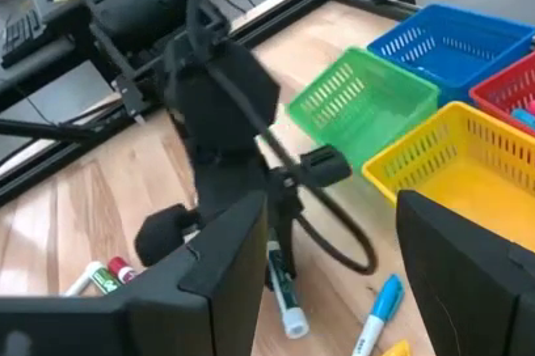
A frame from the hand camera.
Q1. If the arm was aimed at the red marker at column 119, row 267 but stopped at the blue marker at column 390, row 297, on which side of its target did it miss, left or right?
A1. Right.

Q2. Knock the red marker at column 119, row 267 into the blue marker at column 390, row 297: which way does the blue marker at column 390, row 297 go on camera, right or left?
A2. Right.

